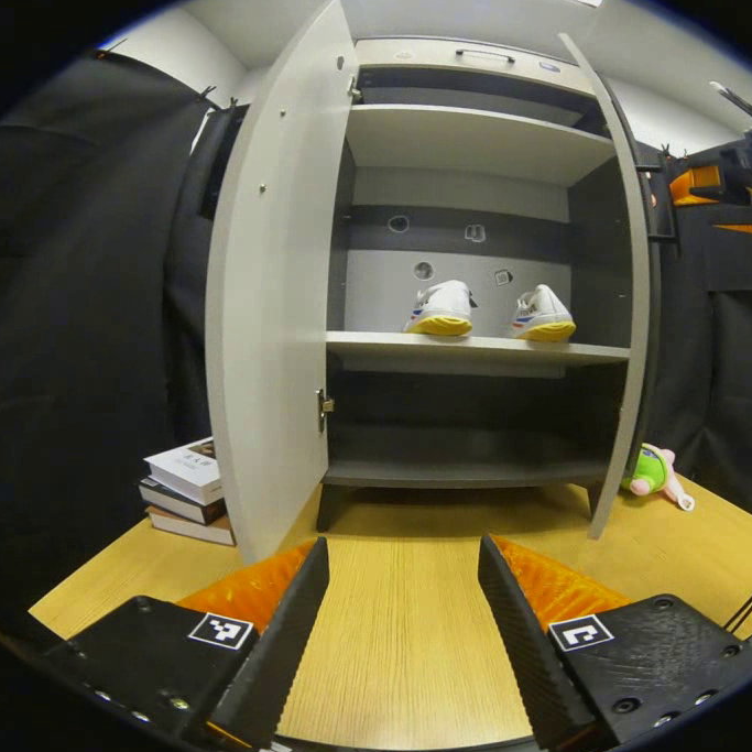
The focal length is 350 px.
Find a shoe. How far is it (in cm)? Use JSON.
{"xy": [544, 324], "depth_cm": 43.2}
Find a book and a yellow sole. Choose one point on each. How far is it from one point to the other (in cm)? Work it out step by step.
Book: pixel (216, 533), depth ~ 43.6 cm
Yellow sole: pixel (450, 327), depth ~ 42.6 cm
Difference in the image plane ~ 48.5 cm
Depth difference = 43.6 - 42.6 = 1.0 cm
Total distance = sqrt(difference in the image plane**2 + depth difference**2) = sqrt(48.5**2 + 1.0**2) = 48.5 cm
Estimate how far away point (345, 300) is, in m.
0.696
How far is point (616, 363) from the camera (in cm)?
52.7
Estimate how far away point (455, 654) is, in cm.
27.7
